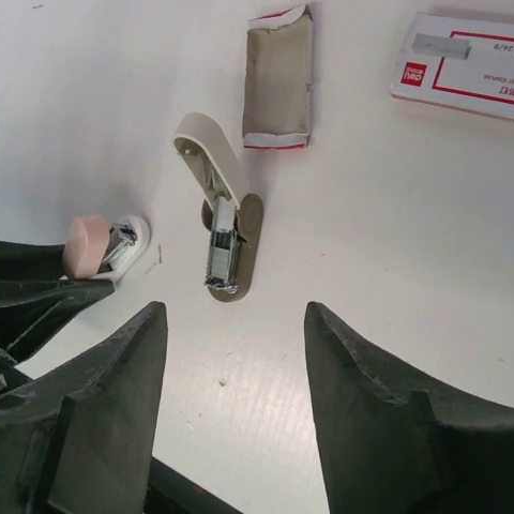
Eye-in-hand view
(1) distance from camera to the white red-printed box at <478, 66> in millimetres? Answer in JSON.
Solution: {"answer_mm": 204}
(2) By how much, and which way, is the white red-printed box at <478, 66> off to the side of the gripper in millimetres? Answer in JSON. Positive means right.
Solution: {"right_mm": 109}
